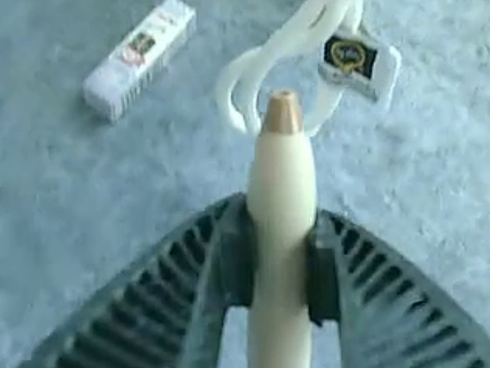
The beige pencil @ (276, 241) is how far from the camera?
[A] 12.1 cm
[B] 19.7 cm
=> [A] 12.1 cm
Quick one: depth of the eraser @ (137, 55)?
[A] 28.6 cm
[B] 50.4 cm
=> [A] 28.6 cm
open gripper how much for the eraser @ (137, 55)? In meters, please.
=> 0.019 m
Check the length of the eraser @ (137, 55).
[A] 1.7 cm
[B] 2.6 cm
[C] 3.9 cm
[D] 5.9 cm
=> [D] 5.9 cm
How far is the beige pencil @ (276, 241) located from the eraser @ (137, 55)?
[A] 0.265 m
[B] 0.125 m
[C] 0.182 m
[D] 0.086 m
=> [C] 0.182 m
